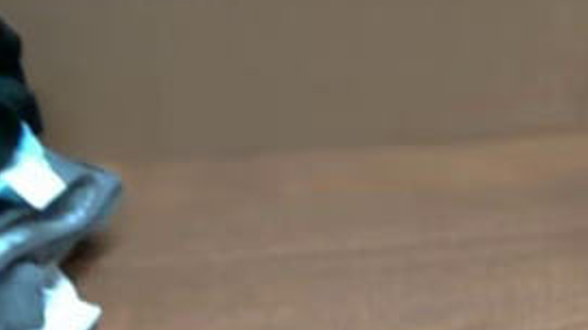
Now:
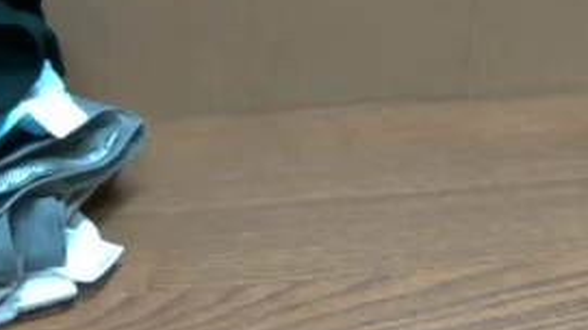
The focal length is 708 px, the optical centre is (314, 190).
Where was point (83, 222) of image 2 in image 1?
[61, 280]
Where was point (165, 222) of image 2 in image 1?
[142, 278]
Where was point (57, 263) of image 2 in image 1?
[36, 327]
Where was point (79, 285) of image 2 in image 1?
out of view
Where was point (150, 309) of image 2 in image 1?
out of view
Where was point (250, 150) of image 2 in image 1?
[225, 199]
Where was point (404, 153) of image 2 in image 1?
[375, 202]
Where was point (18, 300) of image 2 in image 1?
out of view
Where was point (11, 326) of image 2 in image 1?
out of view
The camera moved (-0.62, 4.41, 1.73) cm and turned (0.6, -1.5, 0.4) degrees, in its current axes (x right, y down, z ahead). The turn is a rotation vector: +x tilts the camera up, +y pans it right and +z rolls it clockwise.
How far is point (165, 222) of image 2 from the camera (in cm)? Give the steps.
In image 1: (142, 278)
Lens distortion: small
Corrected for the turn = (142, 278) rotated by (-0.6, 1.5, -0.4) degrees = (162, 286)
Disparity in y = 286 − 222 = 64 px
Pixels from centre = 286 − 190 = 96 px
Depth = (focal length × move down − pixels from centre × move ahead) / disparity = (708 × 4.41 − 96 × 1.73) / 64 = (3122.28 − 166.08) / 64 = 2956.2 / 64 = 46.2 cm
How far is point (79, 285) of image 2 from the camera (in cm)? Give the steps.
In image 1: out of view, so can't triangulate
Estimated depth ≈ 40.6 cm
